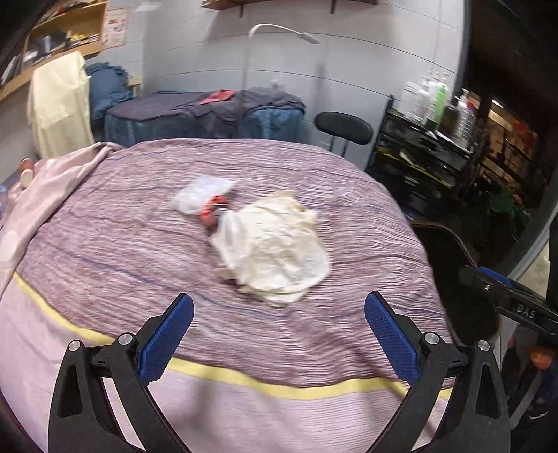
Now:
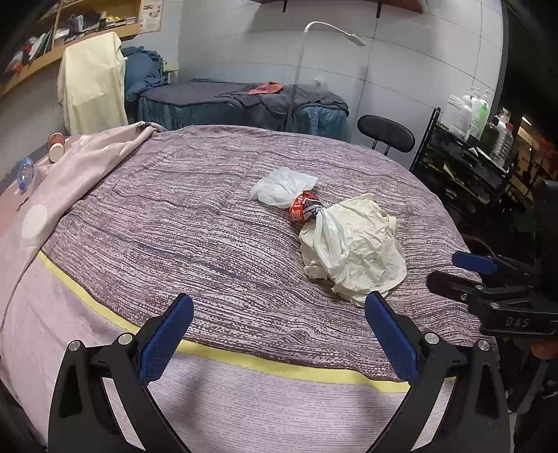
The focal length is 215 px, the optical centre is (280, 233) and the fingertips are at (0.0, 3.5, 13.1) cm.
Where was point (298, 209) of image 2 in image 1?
[207, 214]
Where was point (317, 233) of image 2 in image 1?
[221, 236]
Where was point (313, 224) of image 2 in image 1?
[219, 227]
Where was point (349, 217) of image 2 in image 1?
[260, 216]
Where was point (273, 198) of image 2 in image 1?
[189, 206]
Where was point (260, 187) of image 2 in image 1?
[179, 197]
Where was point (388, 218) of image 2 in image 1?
[306, 213]
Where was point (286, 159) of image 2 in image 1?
[215, 166]
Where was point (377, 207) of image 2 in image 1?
[295, 203]
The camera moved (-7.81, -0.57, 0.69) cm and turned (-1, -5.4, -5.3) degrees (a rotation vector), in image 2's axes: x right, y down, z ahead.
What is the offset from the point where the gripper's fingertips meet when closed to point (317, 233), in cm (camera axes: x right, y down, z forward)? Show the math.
Same point in image 1: (221, 236)
Lens distortion: small
Corrected for the turn = (221, 236) rotated by (1, 5.4, 5.3) degrees = (242, 228)
Disparity in x = 242 - 317 = -75 px
Pixels from centre = 242 - 280 = -38 px
Depth = (focal length * move right - pixels from centre * move ahead) / disparity = (215 * (-7.81) - (-38) * 0.69) / (-75) = (-1679.15 - (-26.22)) / (-75) = -1652.93 / (-75) = 22.0 cm
Right of the camera = (x - centre x) * depth / focal length = (317 - 280) * 22.0 / 215 = 3.8 cm
Down from the camera = (y - centre y) * depth / focal length = (233 - 233) * 22.0 / 215 = 0.0 cm
Offset = (right, down, depth) - fingertips = (3.8, 0.0, 22.0) - (0.0, 3.5, 13.1) = (3.8, -3.5, 8.9) cm
Would the fingertips close on that exact spot? no
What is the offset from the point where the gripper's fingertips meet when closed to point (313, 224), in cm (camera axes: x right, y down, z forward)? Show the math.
Same point in image 1: (219, 227)
Lens distortion: small
Corrected for the turn = (219, 227) rotated by (1, 5.4, 5.3) degrees = (241, 219)
Disparity in x = 241 - 313 = -72 px
Pixels from centre = 241 - 280 = -39 px
Depth = (focal length * move right - pixels from centre * move ahead) / disparity = (215 * (-7.81) - (-39) * 0.69) / (-72) = (-1679.15 - (-26.91)) / (-72) = -1652.24 / (-72) = 22.9 cm
Right of the camera = (x - centre x) * depth / focal length = (313 - 280) * 22.9 / 215 = 3.5 cm
Down from the camera = (y - centre y) * depth / focal length = (224 - 233) * 22.9 / 215 = -1.0 cm
Offset = (right, down, depth) - fingertips = (3.5, -1.0, 22.9) - (0.0, 3.5, 13.1) = (3.5, -4.5, 9.8) cm
Would the fingertips close on that exact spot? no
